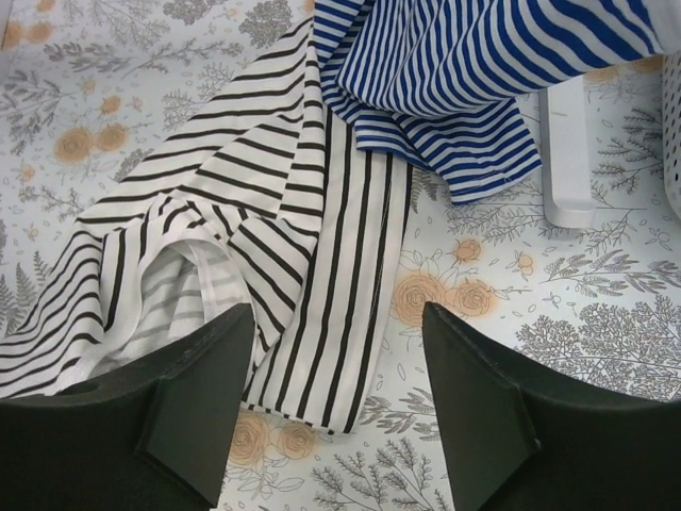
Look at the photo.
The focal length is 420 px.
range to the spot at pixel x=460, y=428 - 104mm
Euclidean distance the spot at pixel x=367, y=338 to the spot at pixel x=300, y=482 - 116mm
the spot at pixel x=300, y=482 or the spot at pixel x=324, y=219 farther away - The spot at pixel x=324, y=219
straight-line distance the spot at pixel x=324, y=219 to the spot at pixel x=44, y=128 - 311mm
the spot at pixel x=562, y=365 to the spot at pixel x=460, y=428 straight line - 243mm
